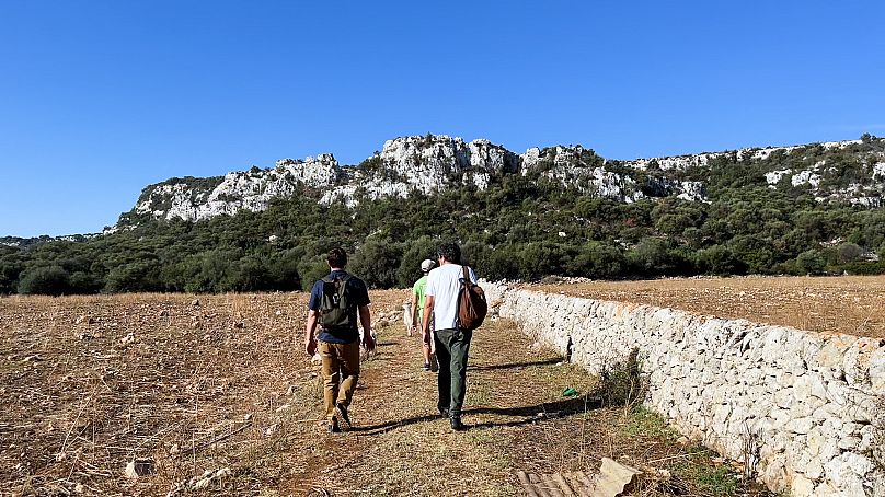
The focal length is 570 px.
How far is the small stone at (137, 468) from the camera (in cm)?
576.2
